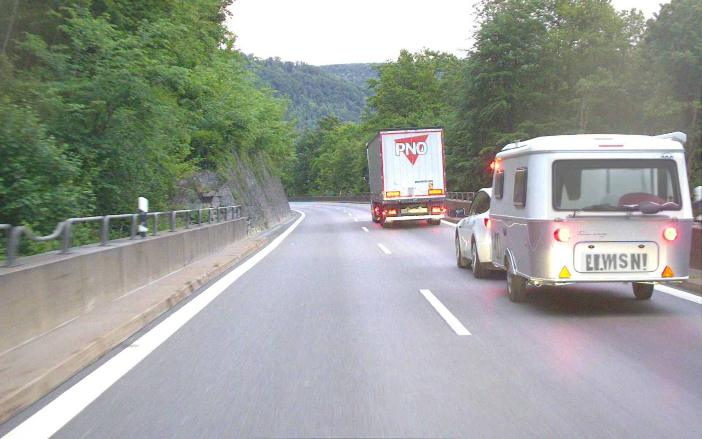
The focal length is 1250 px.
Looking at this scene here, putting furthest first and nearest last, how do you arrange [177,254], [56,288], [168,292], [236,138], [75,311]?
[236,138] > [177,254] > [168,292] > [75,311] > [56,288]

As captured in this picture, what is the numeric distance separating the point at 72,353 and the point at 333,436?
12.8 feet

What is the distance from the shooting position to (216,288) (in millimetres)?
20533

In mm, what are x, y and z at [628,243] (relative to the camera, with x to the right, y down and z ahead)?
(3196, 325, 14310)

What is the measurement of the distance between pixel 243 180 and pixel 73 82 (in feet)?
36.1

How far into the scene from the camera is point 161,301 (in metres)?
16.5

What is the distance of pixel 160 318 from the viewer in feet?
49.2

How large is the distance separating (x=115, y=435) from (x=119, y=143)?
27958 millimetres

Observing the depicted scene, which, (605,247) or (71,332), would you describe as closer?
(71,332)

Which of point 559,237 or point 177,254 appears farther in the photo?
point 177,254

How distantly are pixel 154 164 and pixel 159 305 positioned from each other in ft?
64.7

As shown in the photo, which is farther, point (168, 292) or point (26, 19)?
point (26, 19)

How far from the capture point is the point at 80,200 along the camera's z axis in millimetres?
31112

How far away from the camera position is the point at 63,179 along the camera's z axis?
31775 mm

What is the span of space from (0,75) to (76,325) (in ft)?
106

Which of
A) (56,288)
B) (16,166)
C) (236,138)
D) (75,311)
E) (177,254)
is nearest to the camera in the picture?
(56,288)

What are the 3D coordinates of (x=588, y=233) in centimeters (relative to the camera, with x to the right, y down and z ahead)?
(272, 21, 1420)

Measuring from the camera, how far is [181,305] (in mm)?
17097

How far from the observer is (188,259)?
23709mm

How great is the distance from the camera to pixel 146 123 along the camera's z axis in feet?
123

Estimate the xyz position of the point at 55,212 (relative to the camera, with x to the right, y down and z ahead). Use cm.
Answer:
(-757, -6, 3236)

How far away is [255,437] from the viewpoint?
7.94 meters

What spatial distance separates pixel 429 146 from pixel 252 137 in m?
12.0
